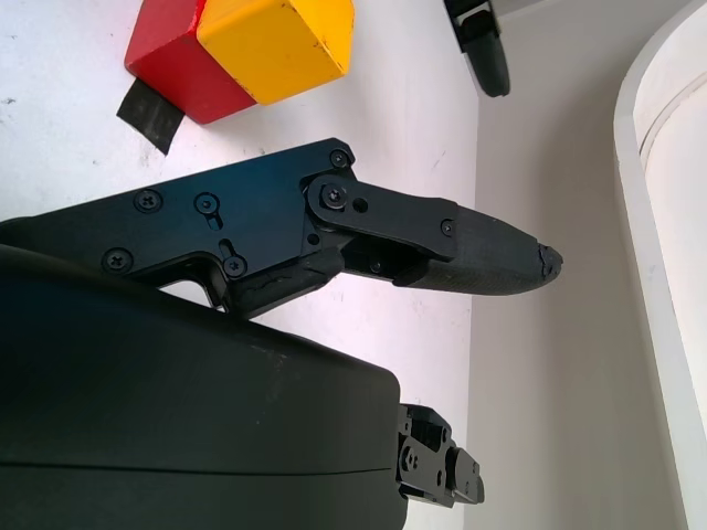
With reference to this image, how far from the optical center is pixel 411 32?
561mm

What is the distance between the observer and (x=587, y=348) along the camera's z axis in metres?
0.660

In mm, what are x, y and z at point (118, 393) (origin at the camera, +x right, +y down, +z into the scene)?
(-31, 16, 55)

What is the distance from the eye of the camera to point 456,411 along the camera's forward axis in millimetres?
581

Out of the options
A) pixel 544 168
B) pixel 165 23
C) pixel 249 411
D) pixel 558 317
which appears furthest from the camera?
pixel 544 168

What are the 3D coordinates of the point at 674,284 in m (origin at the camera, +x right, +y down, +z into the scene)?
(0.523, 0.030, 0.722)

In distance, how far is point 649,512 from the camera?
1.798 ft

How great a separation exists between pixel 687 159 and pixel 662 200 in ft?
0.332

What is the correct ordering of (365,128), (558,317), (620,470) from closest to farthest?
(365,128) → (620,470) → (558,317)

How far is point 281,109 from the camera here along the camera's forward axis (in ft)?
1.011

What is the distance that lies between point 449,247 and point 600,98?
92.5 centimetres

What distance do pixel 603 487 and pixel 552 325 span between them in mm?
235

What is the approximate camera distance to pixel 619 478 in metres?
0.574

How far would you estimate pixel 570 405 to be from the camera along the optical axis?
2.073 feet

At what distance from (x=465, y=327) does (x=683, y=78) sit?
28.09 inches

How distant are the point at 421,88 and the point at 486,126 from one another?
1.165ft

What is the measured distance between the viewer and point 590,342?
663mm

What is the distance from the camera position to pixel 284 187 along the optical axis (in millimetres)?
86

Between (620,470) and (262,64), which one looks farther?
(620,470)

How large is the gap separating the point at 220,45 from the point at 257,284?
151mm

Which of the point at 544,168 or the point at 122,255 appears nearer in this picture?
the point at 122,255

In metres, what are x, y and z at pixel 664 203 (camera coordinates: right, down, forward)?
(0.558, -0.116, 0.796)
